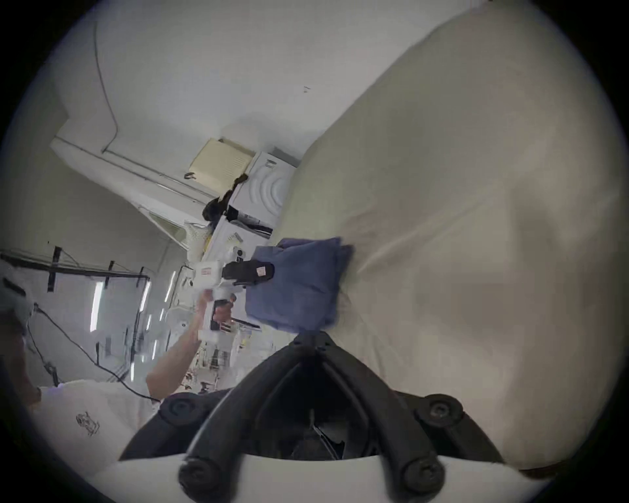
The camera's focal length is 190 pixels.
Please compute the straight-line distance between point (x=300, y=230) and point (x=261, y=372).
a. 52.9 centimetres
b. 86.2 centimetres
a. 52.9 centimetres
Kindly provide the distance between point (x=273, y=278) and point (x=214, y=214).
a. 299.0 centimetres
b. 179.1 centimetres
c. 107.2 centimetres
c. 107.2 centimetres
Depth reading at point (x=261, y=372)?
a. 1.6 centimetres
b. 6.4 centimetres
c. 3.2 centimetres
b. 6.4 centimetres
